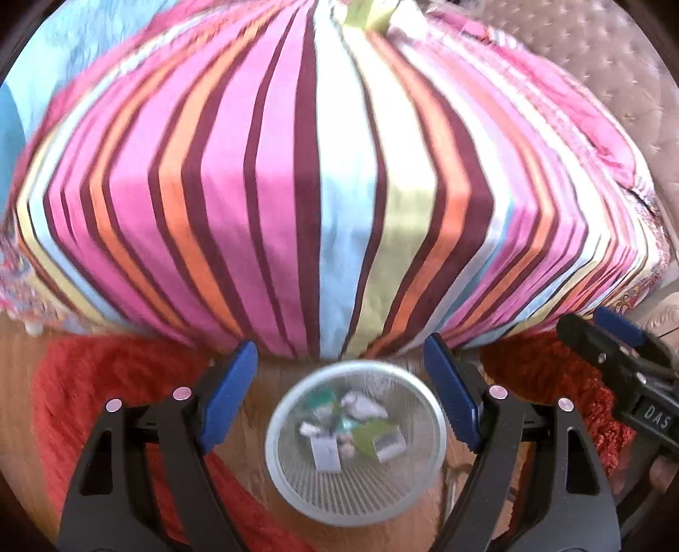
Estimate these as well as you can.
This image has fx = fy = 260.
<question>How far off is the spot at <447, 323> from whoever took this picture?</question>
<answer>Its depth is about 272 millimetres.</answer>
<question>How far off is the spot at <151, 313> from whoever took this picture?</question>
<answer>Its depth is about 213 millimetres.</answer>
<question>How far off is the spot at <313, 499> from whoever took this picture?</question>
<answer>Its depth is about 269 millimetres.</answer>
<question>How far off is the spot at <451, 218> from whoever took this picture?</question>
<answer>Its depth is about 152 millimetres.</answer>
